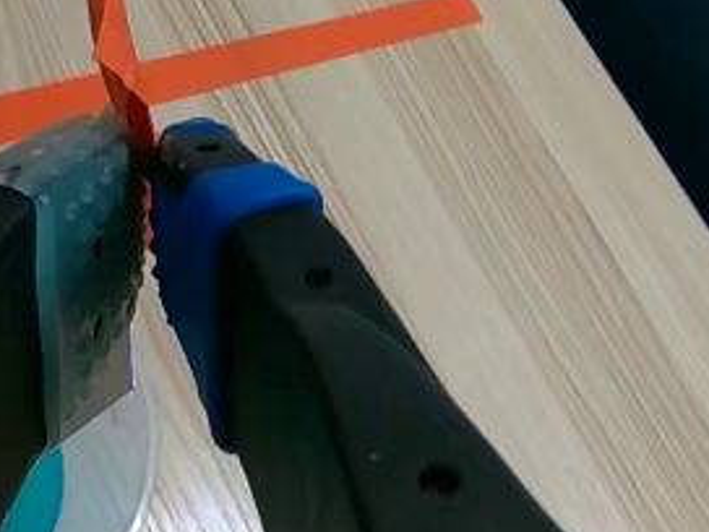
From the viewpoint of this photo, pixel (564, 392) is 17.6 inches away.
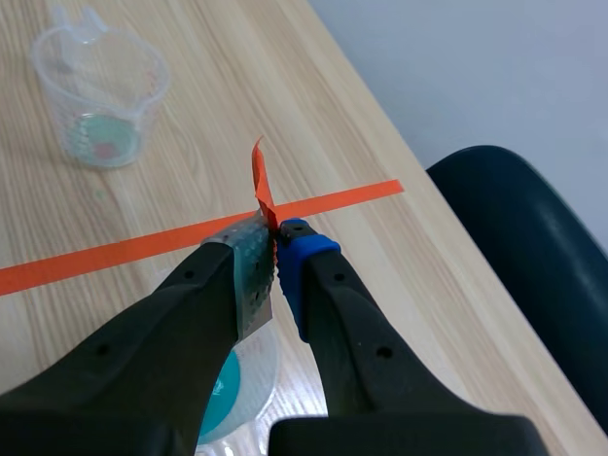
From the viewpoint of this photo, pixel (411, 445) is 1.6 inches away.
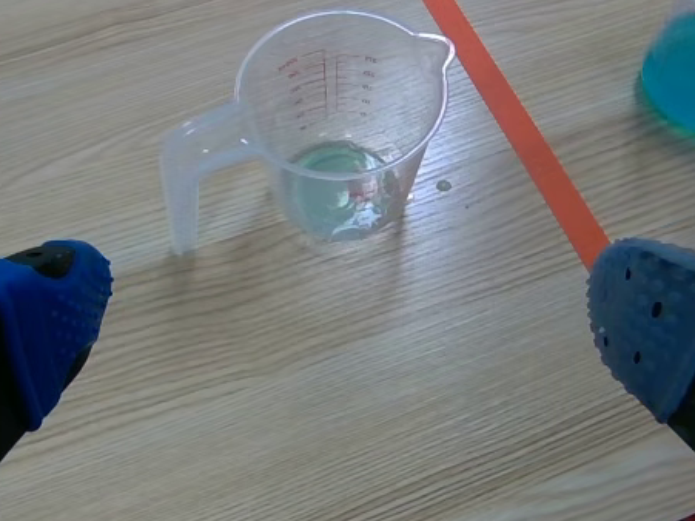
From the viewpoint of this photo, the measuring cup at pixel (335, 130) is 13.7 inches away.
